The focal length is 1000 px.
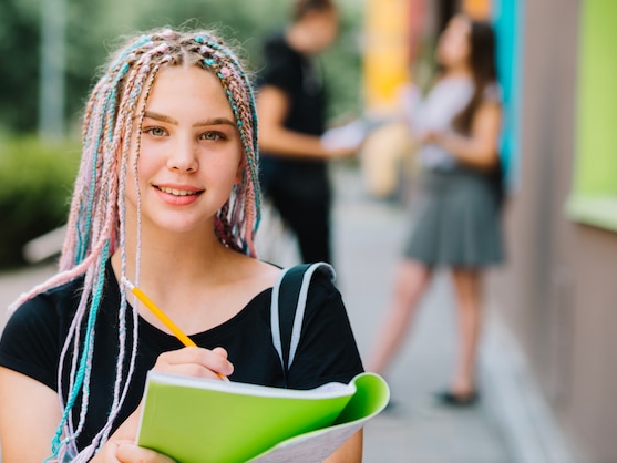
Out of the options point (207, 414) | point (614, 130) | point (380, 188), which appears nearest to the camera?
point (207, 414)

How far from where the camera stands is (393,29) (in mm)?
25744

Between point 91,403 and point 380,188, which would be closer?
point 91,403

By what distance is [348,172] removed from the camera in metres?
47.1

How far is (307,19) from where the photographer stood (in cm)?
495

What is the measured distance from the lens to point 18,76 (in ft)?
120

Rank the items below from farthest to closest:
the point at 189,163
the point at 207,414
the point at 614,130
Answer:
the point at 614,130 → the point at 189,163 → the point at 207,414

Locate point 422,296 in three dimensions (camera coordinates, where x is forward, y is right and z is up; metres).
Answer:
(5.44, 0.62, -0.35)

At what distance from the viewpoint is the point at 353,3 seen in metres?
44.0

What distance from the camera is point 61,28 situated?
32836mm

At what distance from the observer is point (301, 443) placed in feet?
4.63

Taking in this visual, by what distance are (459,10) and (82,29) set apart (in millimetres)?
27509

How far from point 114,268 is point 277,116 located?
3094 mm

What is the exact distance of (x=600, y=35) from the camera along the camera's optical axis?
4.10 m

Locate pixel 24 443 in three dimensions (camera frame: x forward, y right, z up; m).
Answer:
(1.71, -0.48, -0.36)

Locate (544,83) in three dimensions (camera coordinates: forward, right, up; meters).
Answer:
(5.34, 1.26, 0.79)

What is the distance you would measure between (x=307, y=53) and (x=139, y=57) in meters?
3.25

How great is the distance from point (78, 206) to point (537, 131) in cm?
408

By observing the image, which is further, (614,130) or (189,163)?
(614,130)

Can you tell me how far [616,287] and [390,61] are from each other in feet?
76.6

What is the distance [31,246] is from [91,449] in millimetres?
10302

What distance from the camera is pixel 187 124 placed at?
1.73 m

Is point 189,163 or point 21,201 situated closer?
point 189,163
